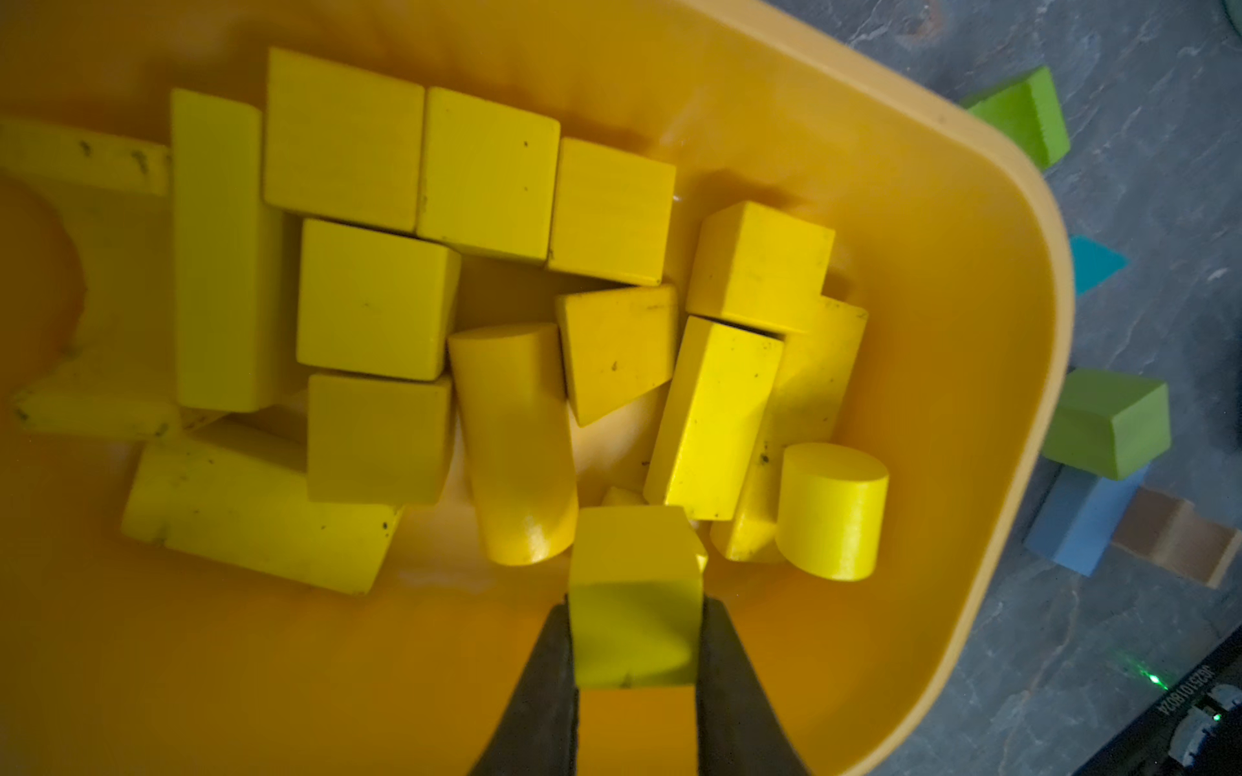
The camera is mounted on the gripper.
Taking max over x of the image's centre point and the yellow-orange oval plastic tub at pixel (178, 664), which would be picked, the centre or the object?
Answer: the centre
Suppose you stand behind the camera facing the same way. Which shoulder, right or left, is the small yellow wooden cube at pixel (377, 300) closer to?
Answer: left
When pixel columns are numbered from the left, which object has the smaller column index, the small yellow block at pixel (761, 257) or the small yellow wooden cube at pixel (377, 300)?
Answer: the small yellow wooden cube
